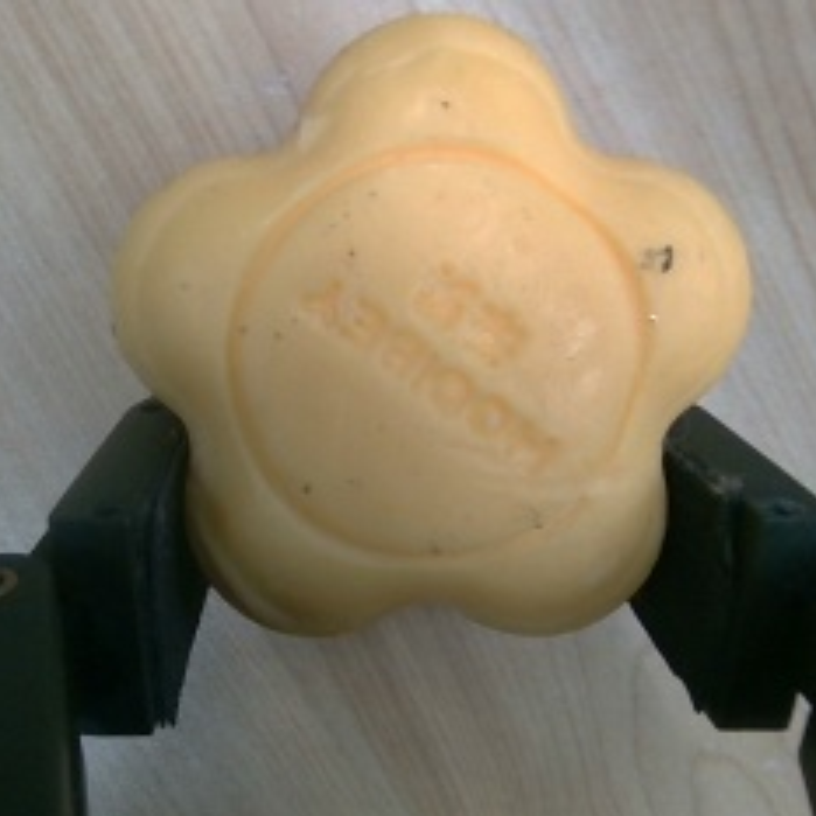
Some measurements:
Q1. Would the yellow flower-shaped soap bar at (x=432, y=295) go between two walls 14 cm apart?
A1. Yes

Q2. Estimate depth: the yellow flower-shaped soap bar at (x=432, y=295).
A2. Approximately 67 mm

